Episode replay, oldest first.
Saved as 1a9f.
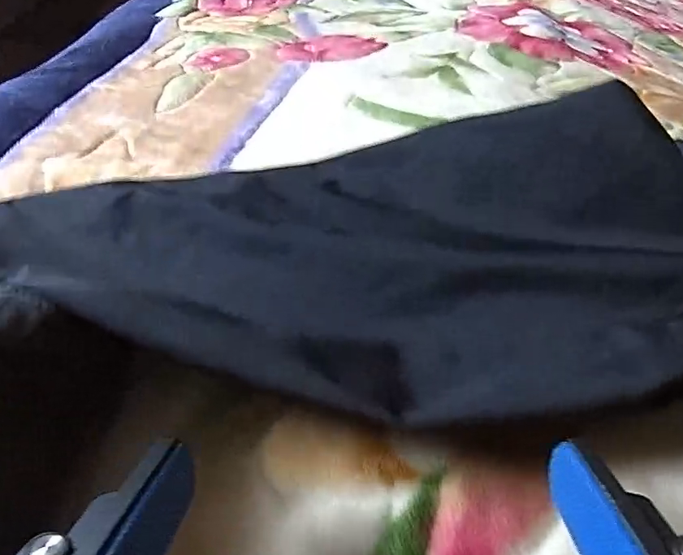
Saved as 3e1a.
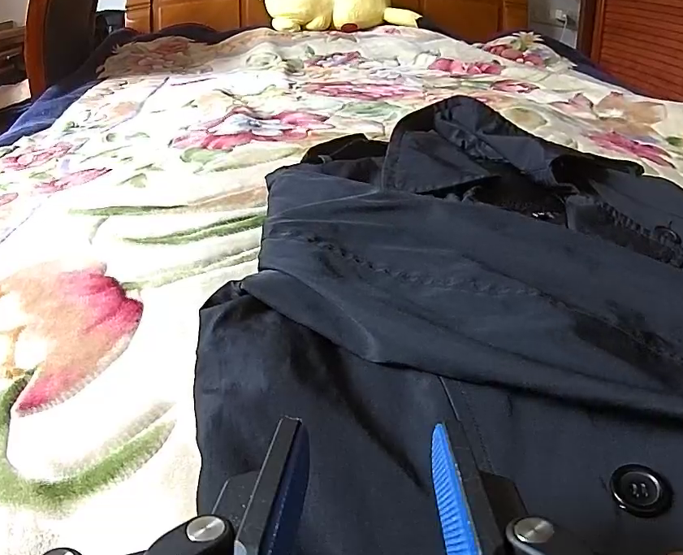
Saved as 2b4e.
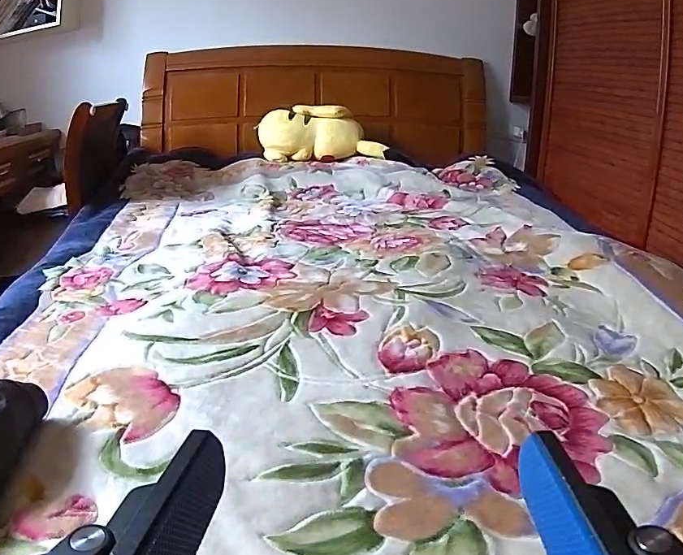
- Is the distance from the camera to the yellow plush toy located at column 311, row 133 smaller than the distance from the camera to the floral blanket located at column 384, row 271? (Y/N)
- N
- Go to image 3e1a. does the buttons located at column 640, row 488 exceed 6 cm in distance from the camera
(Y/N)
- Y
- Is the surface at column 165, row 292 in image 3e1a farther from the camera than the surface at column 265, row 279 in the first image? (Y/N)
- Y
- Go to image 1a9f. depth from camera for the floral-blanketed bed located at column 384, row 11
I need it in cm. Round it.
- 43 cm
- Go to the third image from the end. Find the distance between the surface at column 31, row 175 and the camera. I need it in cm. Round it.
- 23 cm
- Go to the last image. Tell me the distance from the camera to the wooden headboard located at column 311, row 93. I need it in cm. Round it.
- 187 cm
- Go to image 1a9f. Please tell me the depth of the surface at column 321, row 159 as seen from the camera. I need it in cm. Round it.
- 23 cm
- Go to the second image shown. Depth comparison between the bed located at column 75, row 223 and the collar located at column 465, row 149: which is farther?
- the collar
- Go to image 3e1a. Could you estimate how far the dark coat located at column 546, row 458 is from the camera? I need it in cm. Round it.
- 17 cm
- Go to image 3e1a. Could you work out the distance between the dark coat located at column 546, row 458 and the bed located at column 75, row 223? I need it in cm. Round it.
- 37 cm
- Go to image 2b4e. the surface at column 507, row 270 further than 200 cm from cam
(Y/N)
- N
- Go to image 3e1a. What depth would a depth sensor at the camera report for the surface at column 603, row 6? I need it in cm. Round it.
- 124 cm
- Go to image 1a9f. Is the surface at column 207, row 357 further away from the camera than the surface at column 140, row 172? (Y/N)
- N
